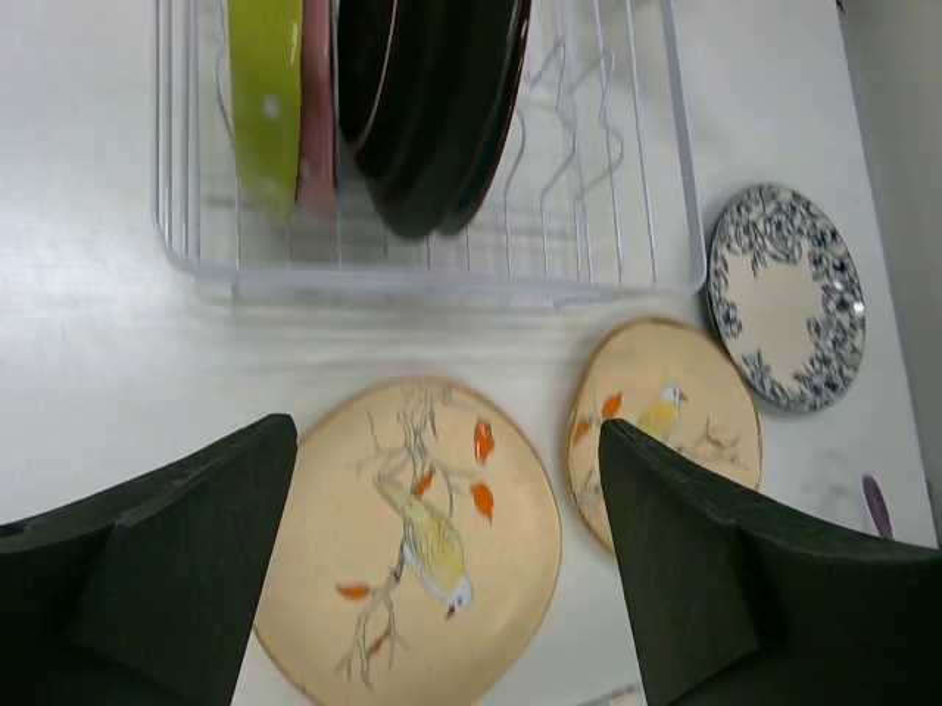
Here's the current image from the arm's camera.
Q1. Suppose a fan blew on the lime green bowl at (267, 88) from the side that faces the centre of the picture. Which way would it get pushed, right or left?
A1. left

Q2. Which direction, right or left, would you tug the lime green bowl at (267, 88) to get it nearer the middle of the image?
A2. right

